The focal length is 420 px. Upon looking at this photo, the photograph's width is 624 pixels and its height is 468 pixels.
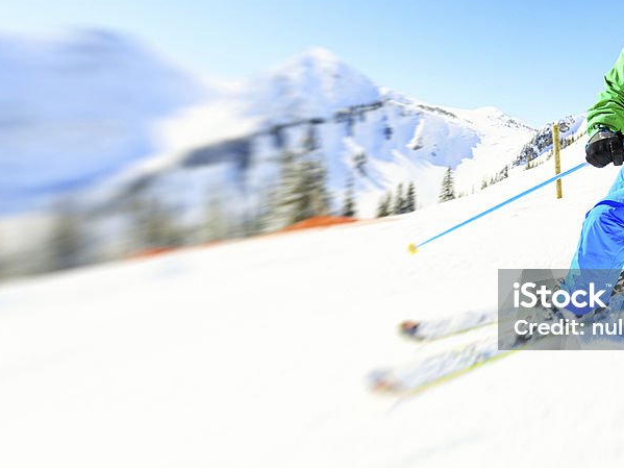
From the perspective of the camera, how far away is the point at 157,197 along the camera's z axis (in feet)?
18.4

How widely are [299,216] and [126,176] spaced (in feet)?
9.11

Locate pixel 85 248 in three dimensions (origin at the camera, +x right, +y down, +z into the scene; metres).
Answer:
(-1.95, 0.10, 4.29)

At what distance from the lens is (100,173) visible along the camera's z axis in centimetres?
515

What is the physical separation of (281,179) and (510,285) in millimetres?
5745

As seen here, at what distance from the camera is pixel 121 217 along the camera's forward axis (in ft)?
16.7

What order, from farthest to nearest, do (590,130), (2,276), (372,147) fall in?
(372,147) → (2,276) → (590,130)

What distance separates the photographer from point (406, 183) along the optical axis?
8958mm

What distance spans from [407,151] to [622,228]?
52.6 feet

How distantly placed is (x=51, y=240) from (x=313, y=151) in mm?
5046

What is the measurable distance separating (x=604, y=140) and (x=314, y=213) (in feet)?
18.7

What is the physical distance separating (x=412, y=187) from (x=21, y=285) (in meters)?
7.21

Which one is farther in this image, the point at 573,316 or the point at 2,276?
the point at 2,276

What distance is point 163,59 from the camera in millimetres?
6035

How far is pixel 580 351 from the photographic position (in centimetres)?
171

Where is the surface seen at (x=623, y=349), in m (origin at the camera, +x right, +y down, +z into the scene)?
(1.35, 0.51, 1.67)

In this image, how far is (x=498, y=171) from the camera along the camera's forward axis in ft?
57.4

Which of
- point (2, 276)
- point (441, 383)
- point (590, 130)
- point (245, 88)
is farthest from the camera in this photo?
point (245, 88)

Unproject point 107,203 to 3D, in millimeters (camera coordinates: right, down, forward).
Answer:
(-2134, -364, 5088)

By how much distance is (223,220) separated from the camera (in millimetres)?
5782

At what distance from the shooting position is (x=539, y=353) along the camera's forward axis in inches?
69.9

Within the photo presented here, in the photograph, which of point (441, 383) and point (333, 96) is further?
point (333, 96)

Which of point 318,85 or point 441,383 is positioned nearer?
point 441,383
